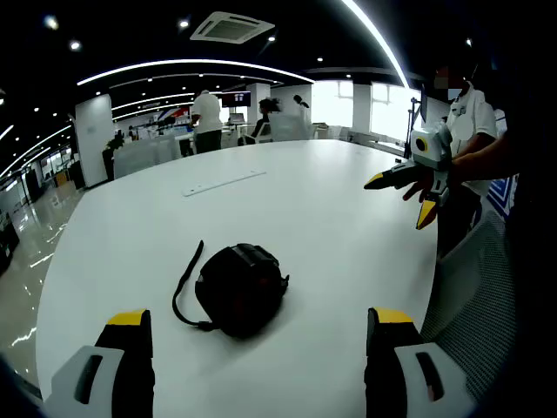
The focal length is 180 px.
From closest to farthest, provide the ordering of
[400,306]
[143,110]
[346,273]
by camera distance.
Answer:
[400,306]
[346,273]
[143,110]

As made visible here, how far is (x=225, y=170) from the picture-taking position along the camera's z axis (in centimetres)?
67.7

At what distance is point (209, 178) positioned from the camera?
60.2 centimetres

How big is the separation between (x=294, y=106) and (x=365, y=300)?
23.704 ft

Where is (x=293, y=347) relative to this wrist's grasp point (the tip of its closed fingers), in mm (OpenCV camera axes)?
(22, 73, 41)

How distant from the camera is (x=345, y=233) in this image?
1.072 feet

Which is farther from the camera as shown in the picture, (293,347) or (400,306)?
(400,306)

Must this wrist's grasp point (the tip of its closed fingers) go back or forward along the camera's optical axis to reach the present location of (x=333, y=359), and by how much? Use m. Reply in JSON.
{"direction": "forward", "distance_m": 0.025}

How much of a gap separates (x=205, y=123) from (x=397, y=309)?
10.823ft

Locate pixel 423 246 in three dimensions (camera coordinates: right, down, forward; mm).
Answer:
(321, 54, 282)

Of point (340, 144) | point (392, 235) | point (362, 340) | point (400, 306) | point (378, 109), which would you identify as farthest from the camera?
point (378, 109)

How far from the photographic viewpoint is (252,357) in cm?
14.8

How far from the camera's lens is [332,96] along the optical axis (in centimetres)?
487.3

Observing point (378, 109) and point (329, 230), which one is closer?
point (329, 230)

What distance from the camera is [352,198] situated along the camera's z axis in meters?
0.46

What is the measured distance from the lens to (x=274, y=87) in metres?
6.12

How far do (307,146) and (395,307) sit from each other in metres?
1.18

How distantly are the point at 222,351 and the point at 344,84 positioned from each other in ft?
21.79

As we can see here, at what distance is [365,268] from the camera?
24.8 centimetres

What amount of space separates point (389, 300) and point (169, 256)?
34.2 centimetres

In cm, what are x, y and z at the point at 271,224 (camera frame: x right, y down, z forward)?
(0.5, 0.8, 35.5)

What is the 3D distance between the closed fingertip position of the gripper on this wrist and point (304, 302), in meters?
0.11

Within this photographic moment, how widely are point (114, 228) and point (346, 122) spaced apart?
616.9 centimetres

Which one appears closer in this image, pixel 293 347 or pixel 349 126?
pixel 293 347

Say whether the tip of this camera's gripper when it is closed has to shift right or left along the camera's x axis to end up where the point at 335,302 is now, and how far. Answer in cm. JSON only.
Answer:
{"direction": "right", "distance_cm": 7.9}

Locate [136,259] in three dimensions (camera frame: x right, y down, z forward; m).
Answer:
(-0.235, 0.069, 0.259)

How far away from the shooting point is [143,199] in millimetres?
471
